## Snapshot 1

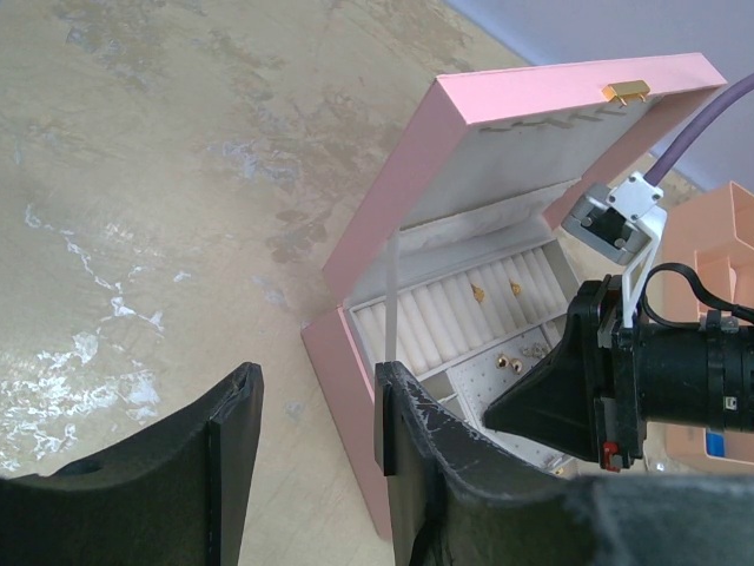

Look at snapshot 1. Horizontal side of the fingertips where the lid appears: right
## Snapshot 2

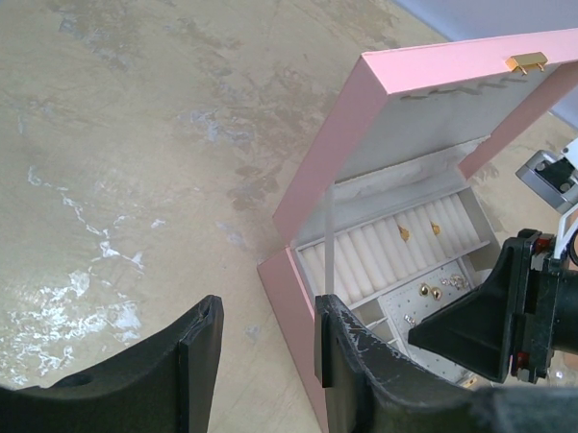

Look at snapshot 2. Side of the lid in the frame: right.
